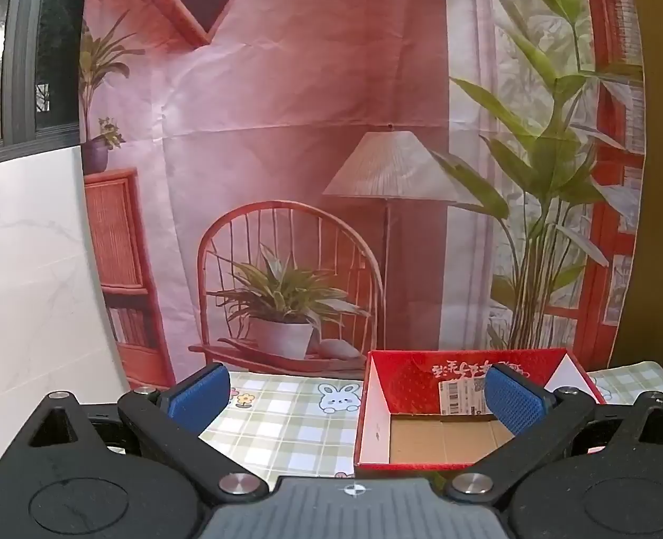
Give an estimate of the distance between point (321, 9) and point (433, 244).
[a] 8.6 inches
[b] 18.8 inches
b
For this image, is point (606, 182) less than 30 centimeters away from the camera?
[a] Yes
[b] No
b
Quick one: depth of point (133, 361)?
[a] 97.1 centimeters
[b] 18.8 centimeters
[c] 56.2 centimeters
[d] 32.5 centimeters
a
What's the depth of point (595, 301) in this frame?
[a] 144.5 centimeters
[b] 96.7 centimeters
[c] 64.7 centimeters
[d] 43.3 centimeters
c
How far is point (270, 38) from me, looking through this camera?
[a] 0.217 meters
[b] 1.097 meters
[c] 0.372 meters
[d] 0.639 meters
d
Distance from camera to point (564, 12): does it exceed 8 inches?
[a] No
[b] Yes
b
